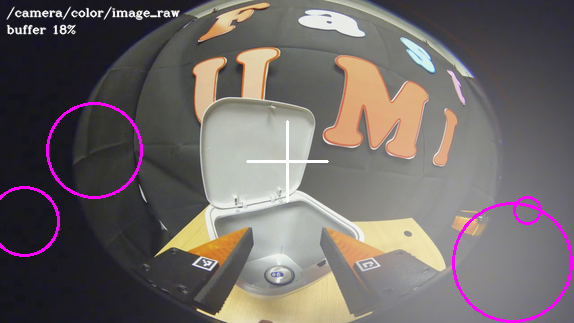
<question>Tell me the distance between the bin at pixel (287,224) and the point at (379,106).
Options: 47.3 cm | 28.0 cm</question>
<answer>47.3 cm</answer>
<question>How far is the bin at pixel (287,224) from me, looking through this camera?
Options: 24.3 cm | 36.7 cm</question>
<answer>36.7 cm</answer>
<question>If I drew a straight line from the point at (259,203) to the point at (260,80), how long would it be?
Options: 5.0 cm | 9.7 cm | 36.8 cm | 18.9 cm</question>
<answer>36.8 cm</answer>
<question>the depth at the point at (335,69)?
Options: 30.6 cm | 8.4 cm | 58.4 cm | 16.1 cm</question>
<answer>30.6 cm</answer>
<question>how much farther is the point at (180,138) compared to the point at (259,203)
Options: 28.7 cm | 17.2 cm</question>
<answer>17.2 cm</answer>
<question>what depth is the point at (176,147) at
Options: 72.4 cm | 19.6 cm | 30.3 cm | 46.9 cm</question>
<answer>46.9 cm</answer>
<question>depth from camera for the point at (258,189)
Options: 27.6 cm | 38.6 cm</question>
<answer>27.6 cm</answer>
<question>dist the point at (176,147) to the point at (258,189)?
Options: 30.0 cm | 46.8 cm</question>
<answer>46.8 cm</answer>
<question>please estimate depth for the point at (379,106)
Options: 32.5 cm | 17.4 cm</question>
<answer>32.5 cm</answer>
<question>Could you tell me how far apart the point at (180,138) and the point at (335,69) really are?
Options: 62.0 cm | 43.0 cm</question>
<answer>62.0 cm</answer>
